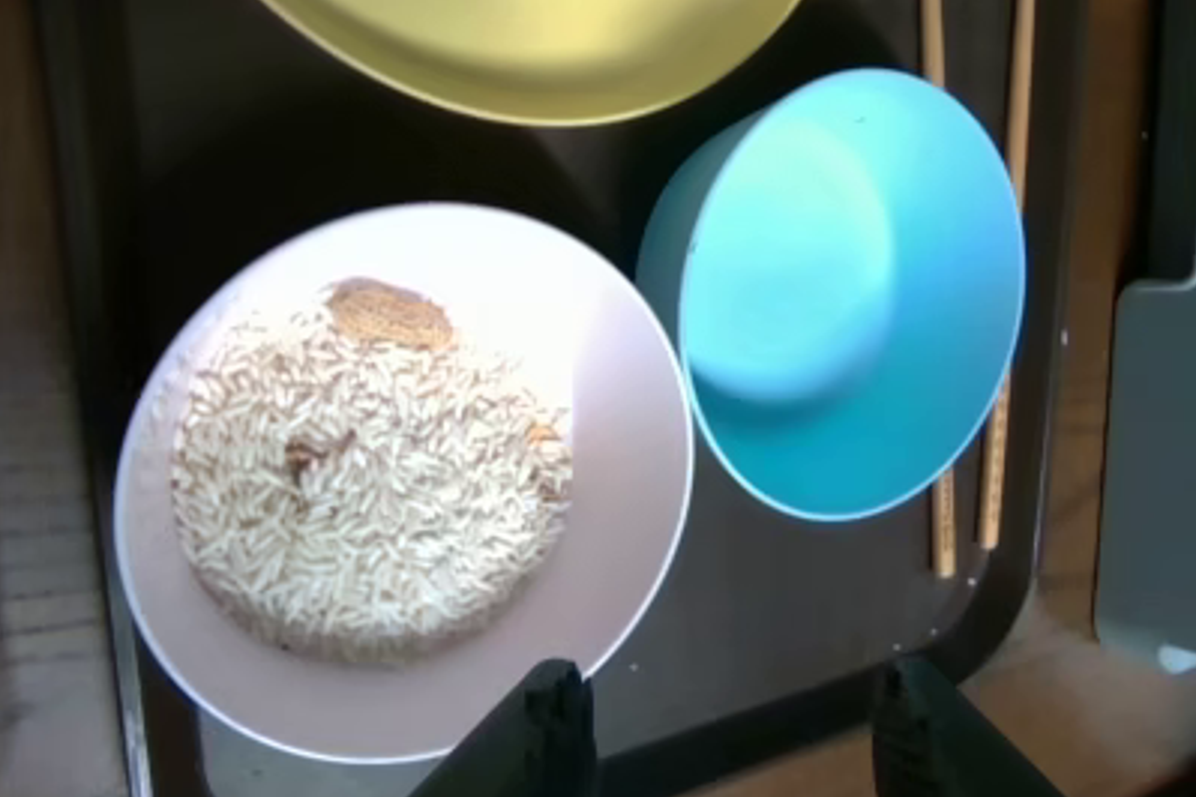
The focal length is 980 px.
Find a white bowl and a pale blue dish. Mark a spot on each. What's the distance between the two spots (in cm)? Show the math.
White bowl: at (532, 292), depth ≈ 23.6 cm
Pale blue dish: at (831, 241), depth ≈ 30.4 cm
Offset across the image ≈ 8.3 cm
Depth offset = 30.4 − 23.6 = 6.8 cm
Total distance = √(offset across the image² + depth offset²) = √(8.3² + 6.8²) = 10.7 cm
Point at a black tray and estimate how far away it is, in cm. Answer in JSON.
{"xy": [232, 139], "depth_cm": 21.1}
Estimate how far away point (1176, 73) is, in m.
0.37
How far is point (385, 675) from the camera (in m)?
0.23
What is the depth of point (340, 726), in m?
0.21
